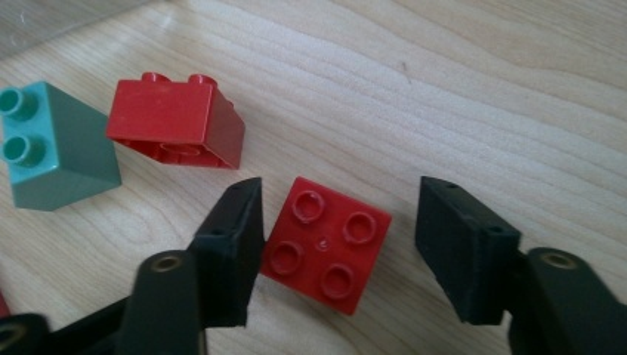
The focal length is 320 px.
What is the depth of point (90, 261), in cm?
11.9
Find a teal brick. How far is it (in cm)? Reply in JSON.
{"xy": [58, 148], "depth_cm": 9.9}
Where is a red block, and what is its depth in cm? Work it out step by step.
Location: (323, 246)
Edges: (275, 224), (372, 266)
Size in pixels = sqrt((372 - 275)^2 + (266 - 224)^2) = 106 px
Actual size: about 3.0 cm
Depth = focal length * actual size / size in pixels = 320 * 3.0 / 106 = 9.1 cm
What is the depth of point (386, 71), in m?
0.124
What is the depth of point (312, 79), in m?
0.126
